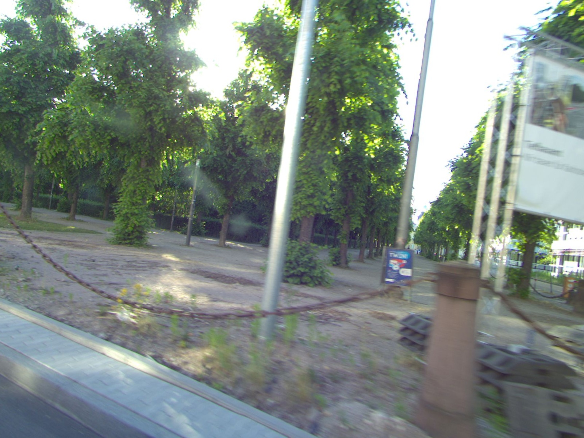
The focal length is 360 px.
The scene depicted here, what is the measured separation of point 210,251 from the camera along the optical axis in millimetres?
15333

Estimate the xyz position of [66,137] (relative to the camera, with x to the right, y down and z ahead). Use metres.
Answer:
(-7.55, -2.64, 11.95)

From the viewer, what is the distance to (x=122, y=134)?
39.1 ft

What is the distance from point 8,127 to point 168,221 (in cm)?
2328

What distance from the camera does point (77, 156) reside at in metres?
15.9

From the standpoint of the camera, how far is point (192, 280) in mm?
7435

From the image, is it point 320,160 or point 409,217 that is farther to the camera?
point 320,160

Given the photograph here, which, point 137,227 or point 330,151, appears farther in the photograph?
point 137,227

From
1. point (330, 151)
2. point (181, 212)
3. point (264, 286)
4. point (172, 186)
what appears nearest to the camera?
point (264, 286)

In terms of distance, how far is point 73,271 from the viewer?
6.41m

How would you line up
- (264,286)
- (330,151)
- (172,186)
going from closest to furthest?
(264,286) < (330,151) < (172,186)

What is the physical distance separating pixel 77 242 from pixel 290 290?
806 cm

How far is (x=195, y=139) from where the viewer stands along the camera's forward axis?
13129 millimetres

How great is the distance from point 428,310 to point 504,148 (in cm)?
552

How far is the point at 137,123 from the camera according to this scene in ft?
40.4

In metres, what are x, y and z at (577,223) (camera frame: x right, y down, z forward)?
(3.01, 0.05, 3.89)

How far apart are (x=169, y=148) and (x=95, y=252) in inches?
206

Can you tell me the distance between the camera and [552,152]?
12.4 ft

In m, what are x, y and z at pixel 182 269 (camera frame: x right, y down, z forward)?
(-2.68, 1.18, 8.68)

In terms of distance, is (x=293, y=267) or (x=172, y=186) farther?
(x=172, y=186)

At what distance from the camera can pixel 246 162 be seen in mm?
17428

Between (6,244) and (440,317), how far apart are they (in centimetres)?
1025

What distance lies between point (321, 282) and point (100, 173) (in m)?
21.1
